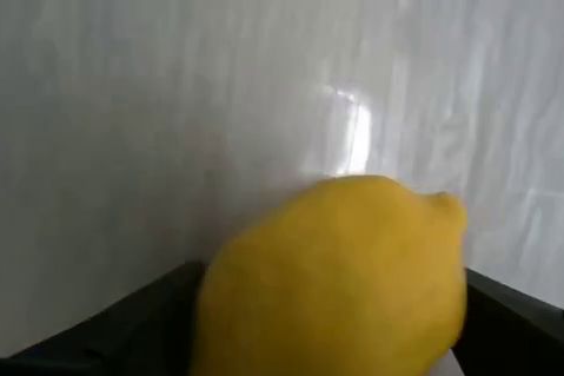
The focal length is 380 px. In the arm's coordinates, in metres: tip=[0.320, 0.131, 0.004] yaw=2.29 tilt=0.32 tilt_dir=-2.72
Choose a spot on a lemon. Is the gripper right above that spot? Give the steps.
Lemon: at (332, 299)
Where the gripper would land: (318, 278)
Offset right in the picture ≈ -0.005 m (as if seen from straight overhead; perspective puts the point's pixel right of the landing spot)
Offset up in the picture ≈ 0.004 m
Picture right, in the arm's axes = (cos(yaw), sin(yaw)) = (cos(2.29), sin(2.29)) = (-0.659, 0.752)
Picture up, in the arm's axes = (-sin(yaw), cos(yaw)) = (-0.752, -0.659)
Move = offset right × picture right + offset up × picture up = -0.005 × (-0.659, 0.752) + 0.004 × (-0.752, -0.659) = (0.000, -0.006) m
New position = tip + move = (0.320, 0.131) + (0.000, -0.006) = (0.320, 0.125) m
Length of the move = √(0.000² + (-0.006)²) = 0.006 m
Lined up (within 0.02 m)? 0.006 < 0.02, so yes
